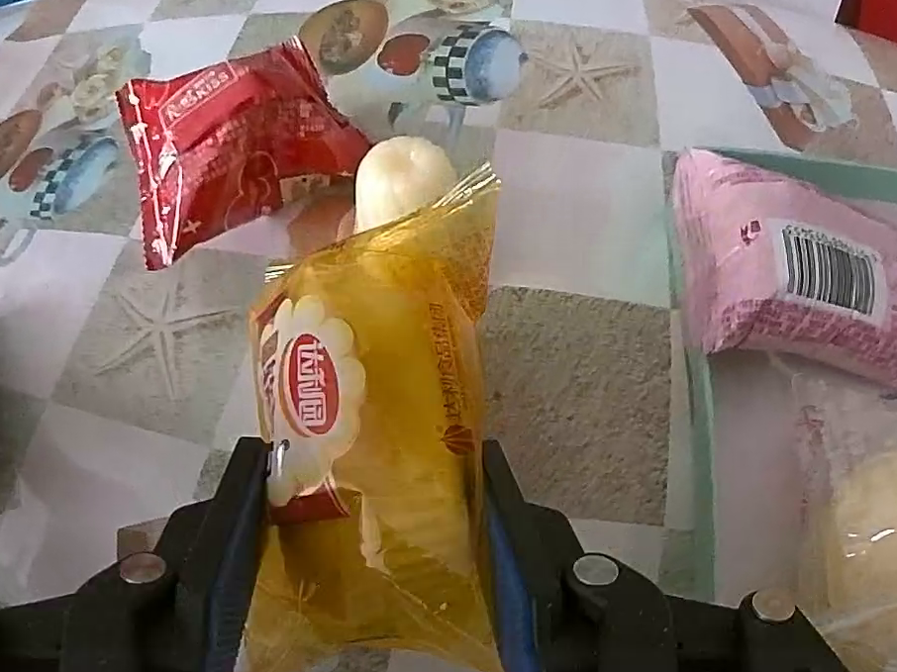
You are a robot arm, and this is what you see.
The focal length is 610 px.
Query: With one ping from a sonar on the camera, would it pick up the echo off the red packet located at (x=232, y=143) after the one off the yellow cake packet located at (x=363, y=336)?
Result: yes
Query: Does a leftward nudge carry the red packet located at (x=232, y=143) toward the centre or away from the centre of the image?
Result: away from the centre
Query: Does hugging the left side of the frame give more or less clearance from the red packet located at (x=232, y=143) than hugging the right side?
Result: less
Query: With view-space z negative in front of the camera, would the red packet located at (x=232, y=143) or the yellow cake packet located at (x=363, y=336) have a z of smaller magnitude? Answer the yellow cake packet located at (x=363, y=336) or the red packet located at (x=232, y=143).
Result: the yellow cake packet
